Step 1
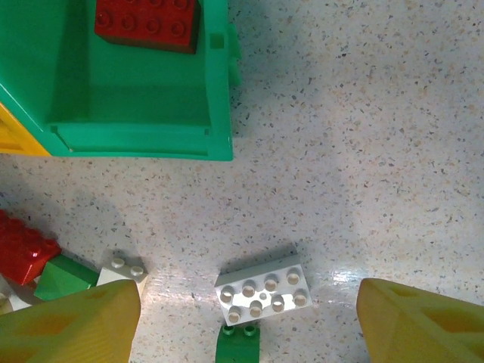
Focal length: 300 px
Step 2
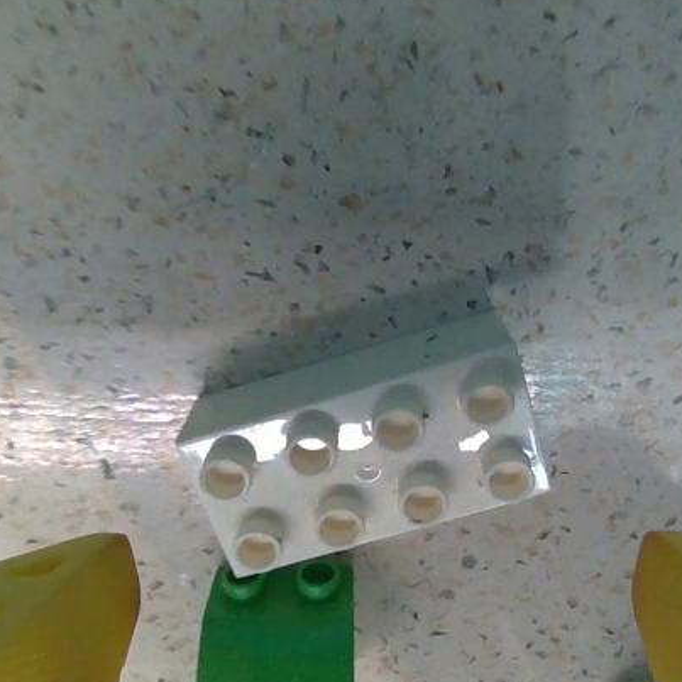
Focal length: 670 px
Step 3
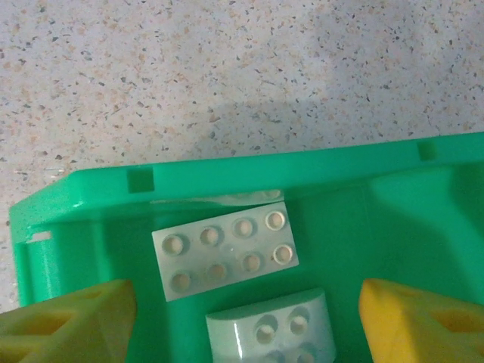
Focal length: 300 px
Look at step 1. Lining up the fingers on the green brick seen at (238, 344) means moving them 0.005 metres to the left and 0.128 metres down.
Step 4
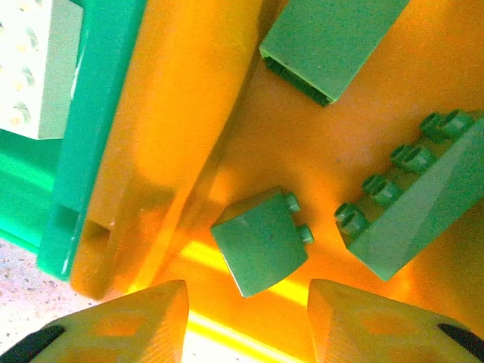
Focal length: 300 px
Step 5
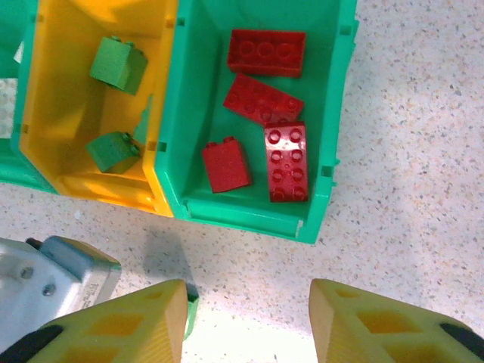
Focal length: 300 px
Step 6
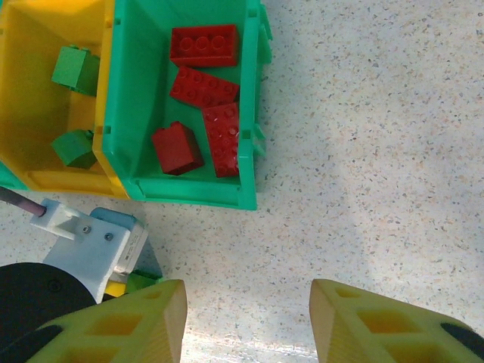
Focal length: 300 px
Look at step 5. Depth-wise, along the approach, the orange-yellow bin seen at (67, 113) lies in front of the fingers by 0.197 metres.
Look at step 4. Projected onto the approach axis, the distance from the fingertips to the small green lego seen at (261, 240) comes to 0.024 metres.
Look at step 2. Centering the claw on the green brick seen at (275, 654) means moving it 0.022 metres to the left and 0.047 metres down.
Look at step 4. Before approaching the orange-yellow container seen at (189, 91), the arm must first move 0.015 metres to the left and 0.060 metres up.
